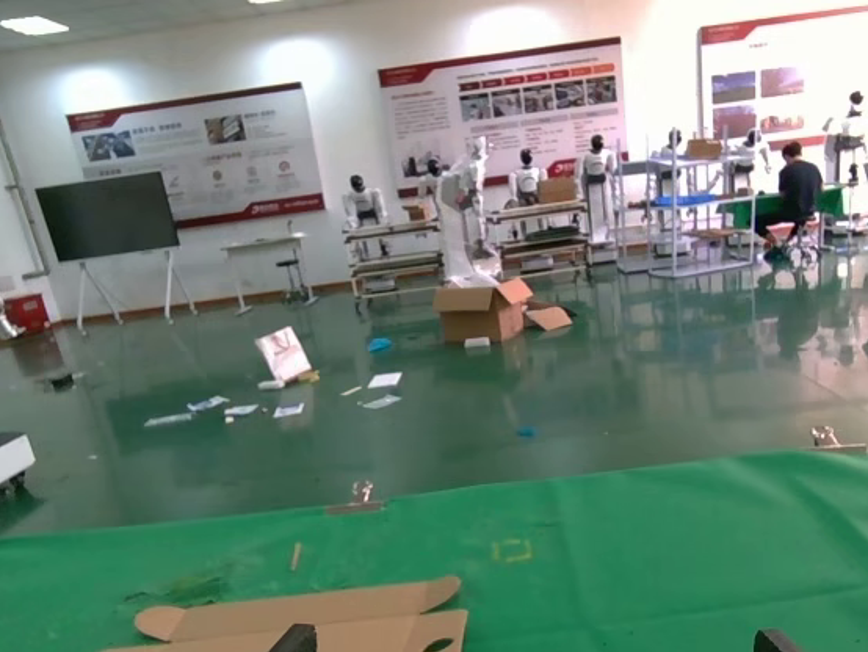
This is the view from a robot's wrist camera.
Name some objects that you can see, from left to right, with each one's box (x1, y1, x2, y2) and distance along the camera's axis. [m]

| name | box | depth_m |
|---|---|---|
| red box | [5, 293, 50, 335] | 6.300 |
| black display screen | [36, 172, 179, 262] | 6.073 |
| wall poster board | [67, 83, 326, 229] | 6.358 |
| white humanoid robot | [343, 176, 390, 262] | 6.643 |
| white paper sheet | [367, 371, 403, 389] | 4.009 |
| wall poster board | [379, 38, 627, 191] | 6.561 |
| flattened brown cardboard box | [434, 277, 533, 343] | 4.140 |
| white humanoid robot | [453, 136, 497, 260] | 5.334 |
| white humanoid robot | [509, 149, 548, 235] | 6.682 |
| white humanoid robot | [575, 135, 617, 243] | 6.649 |
| white humanoid robot | [730, 129, 772, 193] | 6.142 |

